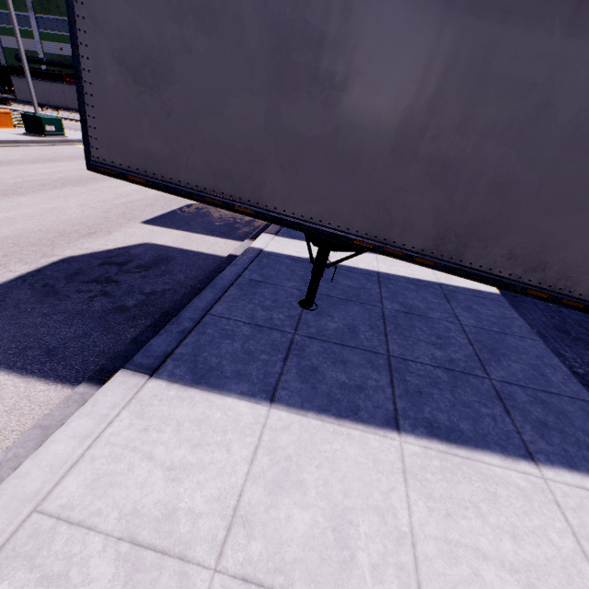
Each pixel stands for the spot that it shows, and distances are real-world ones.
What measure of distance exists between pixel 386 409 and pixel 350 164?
272cm

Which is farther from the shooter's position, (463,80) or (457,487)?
(463,80)

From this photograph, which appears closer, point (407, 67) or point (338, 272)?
point (407, 67)

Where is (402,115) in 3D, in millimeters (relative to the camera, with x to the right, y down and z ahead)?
(1129, -1869, 3074)

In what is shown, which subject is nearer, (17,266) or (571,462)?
(571,462)

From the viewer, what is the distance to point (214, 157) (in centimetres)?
364

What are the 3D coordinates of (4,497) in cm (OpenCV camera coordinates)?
(-192, 134, 194)

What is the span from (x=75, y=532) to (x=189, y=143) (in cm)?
380

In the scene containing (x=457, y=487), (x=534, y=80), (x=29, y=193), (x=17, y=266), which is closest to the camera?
(x=457, y=487)

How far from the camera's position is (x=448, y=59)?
280 centimetres

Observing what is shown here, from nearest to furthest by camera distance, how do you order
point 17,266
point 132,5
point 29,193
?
point 132,5 → point 17,266 → point 29,193

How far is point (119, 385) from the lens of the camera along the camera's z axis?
111 inches

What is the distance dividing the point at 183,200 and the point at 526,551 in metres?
11.0

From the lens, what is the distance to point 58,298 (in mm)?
4375

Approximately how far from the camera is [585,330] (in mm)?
6527

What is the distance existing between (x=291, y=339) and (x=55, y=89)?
51.4 m

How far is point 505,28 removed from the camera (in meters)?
2.63

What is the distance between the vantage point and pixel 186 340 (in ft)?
11.7

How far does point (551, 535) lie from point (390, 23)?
4.50 meters

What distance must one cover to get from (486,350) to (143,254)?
20.8 ft

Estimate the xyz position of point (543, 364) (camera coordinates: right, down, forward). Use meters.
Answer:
(3.44, 0.97, 4.07)

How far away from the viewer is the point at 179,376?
10.00 ft

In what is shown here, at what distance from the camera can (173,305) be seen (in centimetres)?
450
